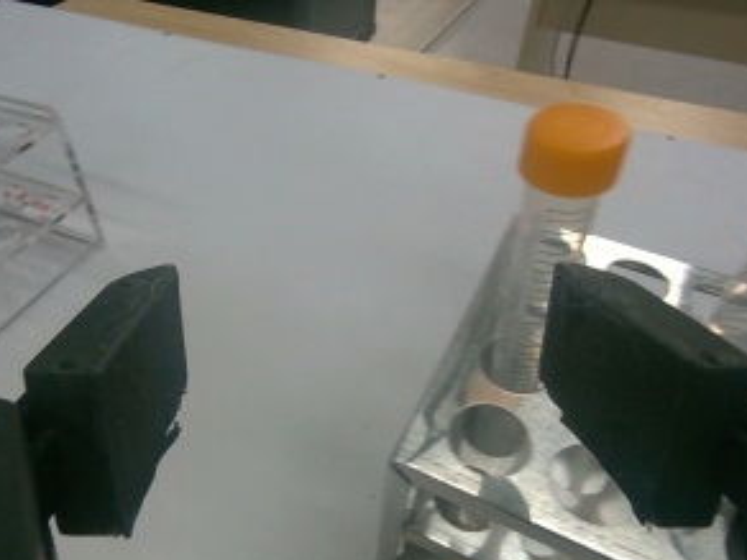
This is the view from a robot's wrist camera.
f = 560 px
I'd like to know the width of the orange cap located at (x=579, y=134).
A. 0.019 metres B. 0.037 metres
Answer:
A
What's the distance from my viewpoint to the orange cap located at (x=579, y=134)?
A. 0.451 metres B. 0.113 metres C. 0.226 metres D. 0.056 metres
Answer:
B
